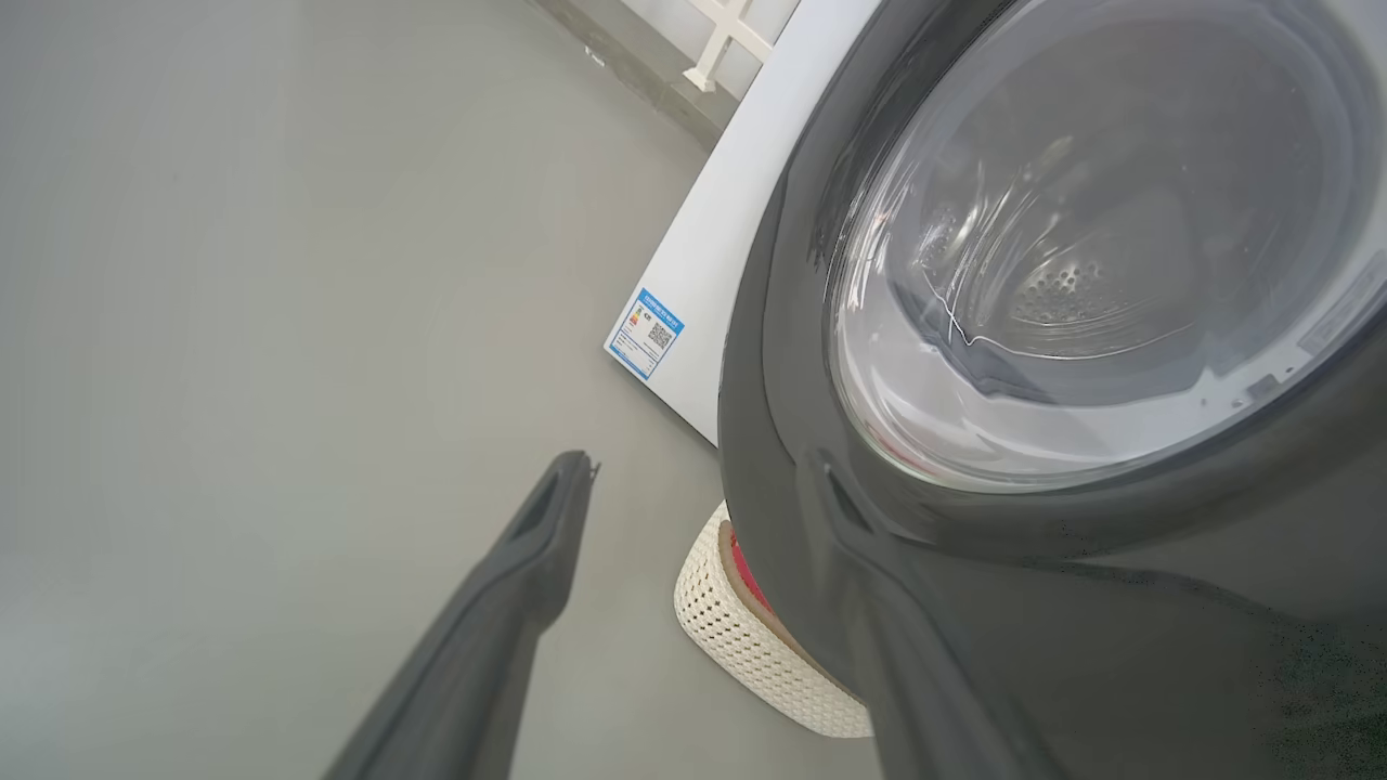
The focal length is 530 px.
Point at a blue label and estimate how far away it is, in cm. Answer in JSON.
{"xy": [647, 333], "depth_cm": 61.3}
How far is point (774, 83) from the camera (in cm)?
42.5
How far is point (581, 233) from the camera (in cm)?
81.3
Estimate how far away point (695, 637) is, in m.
0.553
